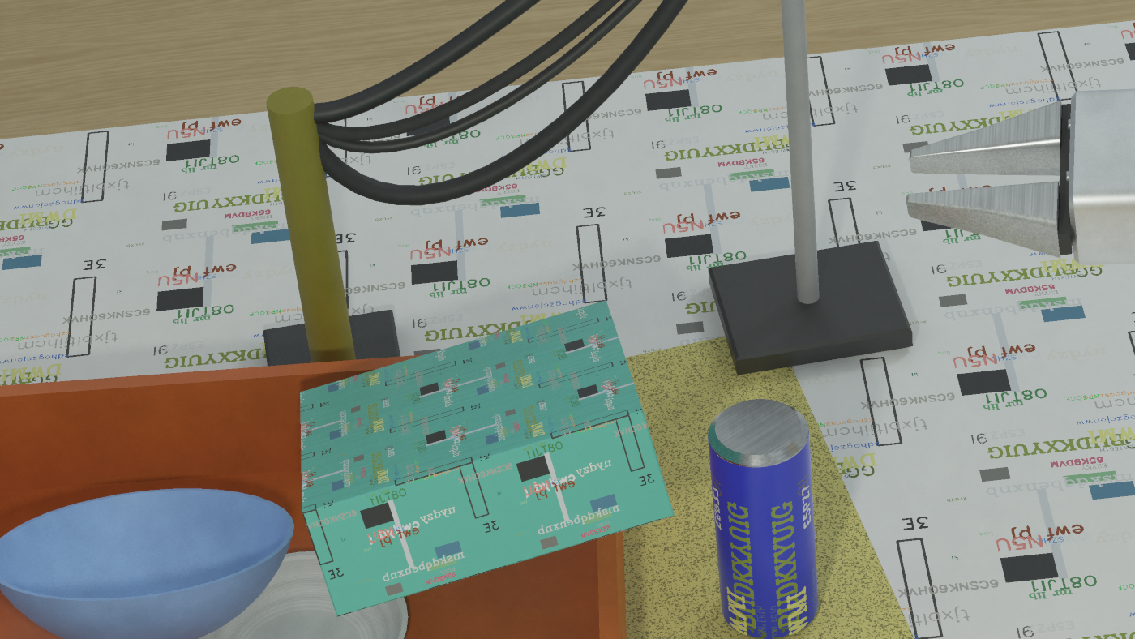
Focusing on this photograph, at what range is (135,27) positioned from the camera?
12.471 ft

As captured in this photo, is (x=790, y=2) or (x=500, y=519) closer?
(x=500, y=519)

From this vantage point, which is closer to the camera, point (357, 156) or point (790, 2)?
point (790, 2)

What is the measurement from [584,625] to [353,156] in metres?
0.485

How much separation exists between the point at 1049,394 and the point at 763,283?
19.3cm

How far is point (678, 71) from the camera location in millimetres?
2237

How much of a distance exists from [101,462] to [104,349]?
133 millimetres

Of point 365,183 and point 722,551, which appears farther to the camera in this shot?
point 365,183

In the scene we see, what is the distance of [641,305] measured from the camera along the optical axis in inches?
80.46

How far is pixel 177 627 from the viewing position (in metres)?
1.736

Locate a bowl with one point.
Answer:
[144, 563]

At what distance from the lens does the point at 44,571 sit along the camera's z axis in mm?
1828

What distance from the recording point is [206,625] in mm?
1750

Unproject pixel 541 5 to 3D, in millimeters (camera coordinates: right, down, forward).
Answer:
(-29, -356, 3765)

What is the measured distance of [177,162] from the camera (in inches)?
86.81

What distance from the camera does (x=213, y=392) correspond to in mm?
1908

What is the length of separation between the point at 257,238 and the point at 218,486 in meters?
0.243

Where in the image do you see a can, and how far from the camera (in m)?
(764, 518), 1.744 m

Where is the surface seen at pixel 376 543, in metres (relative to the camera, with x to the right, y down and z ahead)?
(-0.096, 0.112, 1.664)
